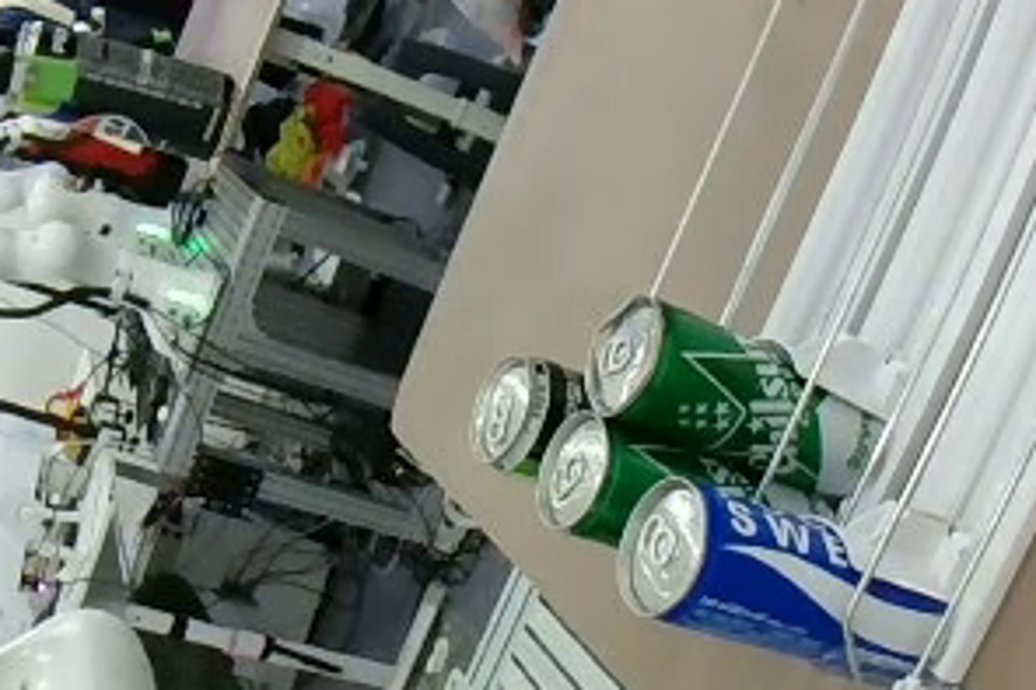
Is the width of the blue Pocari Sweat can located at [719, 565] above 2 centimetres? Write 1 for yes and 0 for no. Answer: 1
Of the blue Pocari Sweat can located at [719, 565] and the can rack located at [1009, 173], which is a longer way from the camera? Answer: the can rack
